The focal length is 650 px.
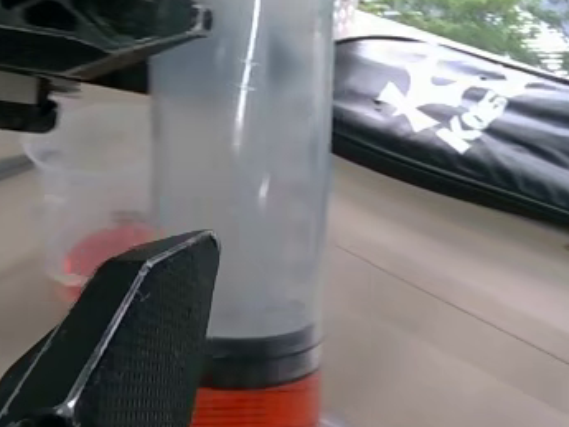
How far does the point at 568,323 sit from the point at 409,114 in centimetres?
19.9

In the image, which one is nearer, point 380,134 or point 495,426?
point 495,426

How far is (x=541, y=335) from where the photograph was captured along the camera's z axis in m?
0.315

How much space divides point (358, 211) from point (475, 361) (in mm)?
134

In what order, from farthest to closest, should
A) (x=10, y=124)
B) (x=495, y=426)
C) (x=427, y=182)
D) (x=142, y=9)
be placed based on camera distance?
(x=427, y=182), (x=495, y=426), (x=10, y=124), (x=142, y=9)

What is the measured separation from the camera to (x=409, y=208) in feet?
1.339

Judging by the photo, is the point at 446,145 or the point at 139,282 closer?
the point at 139,282

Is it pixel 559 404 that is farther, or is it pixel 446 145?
pixel 446 145

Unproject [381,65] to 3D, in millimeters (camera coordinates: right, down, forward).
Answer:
(78, -117, 510)

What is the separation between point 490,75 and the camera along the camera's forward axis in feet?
1.584

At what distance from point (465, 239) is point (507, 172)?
59mm

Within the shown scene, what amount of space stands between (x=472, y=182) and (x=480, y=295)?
92 millimetres

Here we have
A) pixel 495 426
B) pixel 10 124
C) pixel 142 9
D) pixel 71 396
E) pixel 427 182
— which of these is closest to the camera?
pixel 71 396

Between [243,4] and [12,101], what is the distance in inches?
2.99

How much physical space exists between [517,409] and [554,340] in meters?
0.051

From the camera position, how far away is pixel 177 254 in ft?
0.295

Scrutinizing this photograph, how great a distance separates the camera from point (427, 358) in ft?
1.011

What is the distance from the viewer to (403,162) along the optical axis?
17.05 inches

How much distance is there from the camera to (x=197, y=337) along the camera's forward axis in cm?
9.3

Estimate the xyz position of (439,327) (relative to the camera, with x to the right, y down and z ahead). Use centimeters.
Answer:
(7.9, 5.8, 32.5)

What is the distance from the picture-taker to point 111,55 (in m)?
0.136

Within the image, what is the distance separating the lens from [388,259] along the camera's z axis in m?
0.371

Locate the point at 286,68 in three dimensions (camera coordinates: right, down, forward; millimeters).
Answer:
(1, -32, 143)
